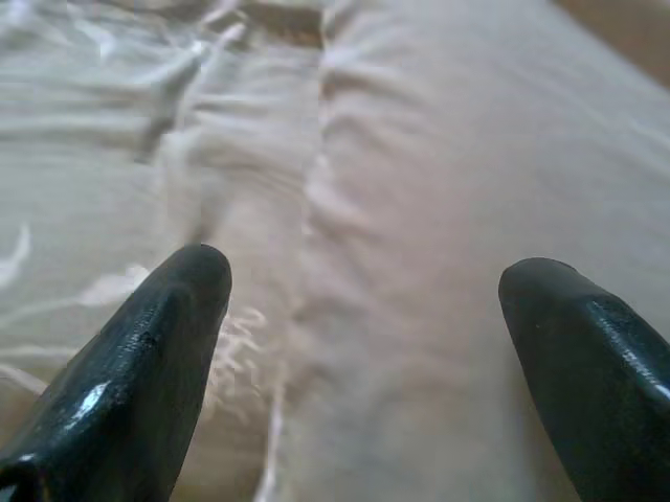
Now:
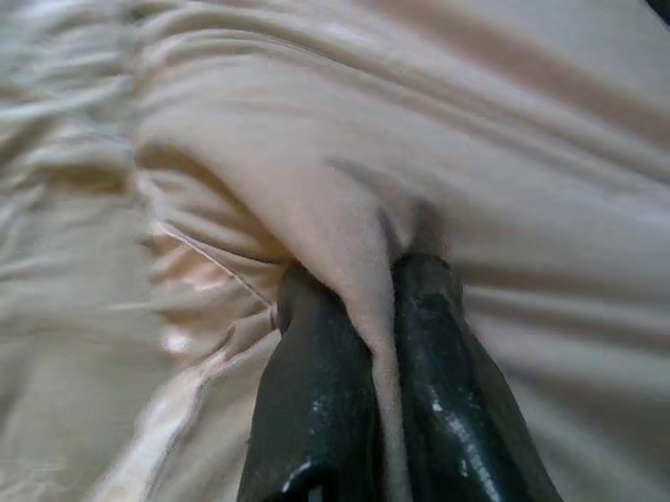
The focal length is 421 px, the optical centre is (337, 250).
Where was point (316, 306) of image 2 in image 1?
moved
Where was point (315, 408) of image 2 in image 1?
moved
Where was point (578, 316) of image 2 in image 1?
out of view
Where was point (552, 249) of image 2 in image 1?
out of view
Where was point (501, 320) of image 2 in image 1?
out of view
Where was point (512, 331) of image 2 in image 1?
out of view
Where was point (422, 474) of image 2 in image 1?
on the gripper
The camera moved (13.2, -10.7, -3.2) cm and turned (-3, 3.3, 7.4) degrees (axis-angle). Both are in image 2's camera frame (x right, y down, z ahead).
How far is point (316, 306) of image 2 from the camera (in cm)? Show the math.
Match in image 1: it moved, so can't triangulate
Depth ≈ 6.4 cm
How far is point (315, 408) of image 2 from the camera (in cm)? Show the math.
Match in image 1: it moved, so can't triangulate
Depth ≈ 5.3 cm
